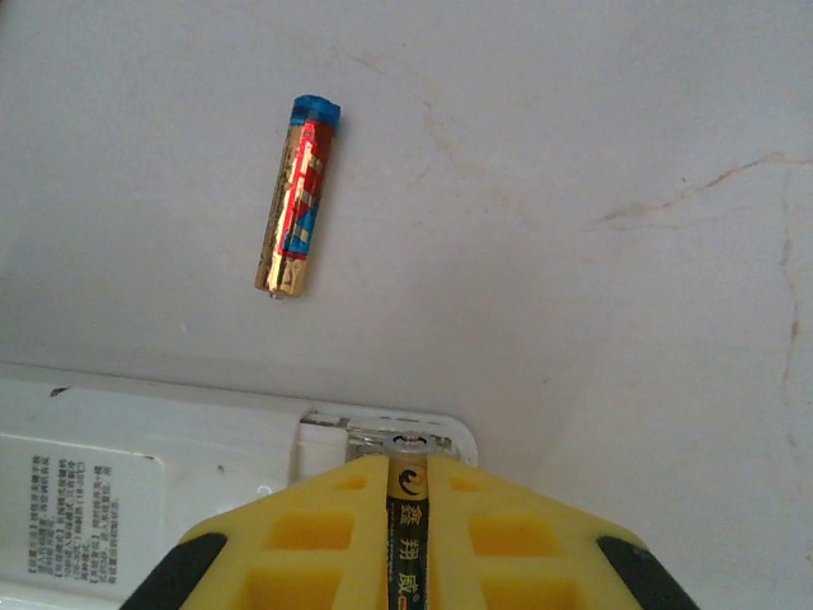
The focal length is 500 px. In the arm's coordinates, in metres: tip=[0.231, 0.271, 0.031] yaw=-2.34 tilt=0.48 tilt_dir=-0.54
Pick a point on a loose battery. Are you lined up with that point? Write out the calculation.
Loose battery: at (296, 197)
Where the gripper would land: (411, 483)
Offset right in the picture ≈ -0.025 m
Offset up in the picture ≈ 0.056 m
Picture right, in the arm's axes = (cos(yaw), sin(yaw)) = (cos(-2.34), sin(-2.34)) = (-0.696, -0.718)
Picture up, in the arm's axes = (-sin(yaw), cos(yaw)) = (0.718, -0.696)
Move = offset right × picture right + offset up × picture up = -0.025 × (-0.696, -0.718) + 0.056 × (0.718, -0.696) = (0.058, -0.021) m
New position = tip + move = (0.231, 0.271) + (0.058, -0.021) = (0.289, 0.250) m
Length of the move = √(0.058² + (-0.021)²) = 0.062 m
Lined up (within 0.02 m)? 0.062 ≥ 0.02, so no
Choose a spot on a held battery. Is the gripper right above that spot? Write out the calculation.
Held battery: at (407, 547)
Where the gripper would land: (411, 483)
Offset right in the picture ≈ -0.001 m
Offset up in the picture ≈ -0.009 m
Picture right, in the arm's axes = (cos(yaw), sin(yaw)) = (cos(-2.34), sin(-2.34)) = (-0.696, -0.718)
Picture up, in the arm's axes = (-sin(yaw), cos(yaw)) = (0.718, -0.696)
Move = offset right × picture right + offset up × picture up = -0.001 × (-0.696, -0.718) + (-0.009) × (0.718, -0.696) = (-0.006, 0.007) m
New position = tip + move = (0.231, 0.271) + (-0.006, 0.007) = (0.225, 0.278) m
Length of the move = √((-0.006)² + 0.007²) = 0.009 m
Lined up (within 0.02 m)? 0.009 < 0.02, so yes
